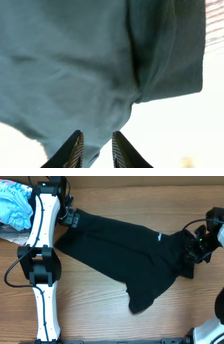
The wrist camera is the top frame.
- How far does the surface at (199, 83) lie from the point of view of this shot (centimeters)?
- 17.9 centimeters
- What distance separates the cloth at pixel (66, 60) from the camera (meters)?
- 0.186 meters
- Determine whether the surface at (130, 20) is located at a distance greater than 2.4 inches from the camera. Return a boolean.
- True
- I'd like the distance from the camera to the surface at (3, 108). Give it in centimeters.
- 27.5 centimeters
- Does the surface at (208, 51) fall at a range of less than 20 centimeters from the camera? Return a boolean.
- True
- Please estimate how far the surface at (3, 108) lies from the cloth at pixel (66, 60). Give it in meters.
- 0.193 meters
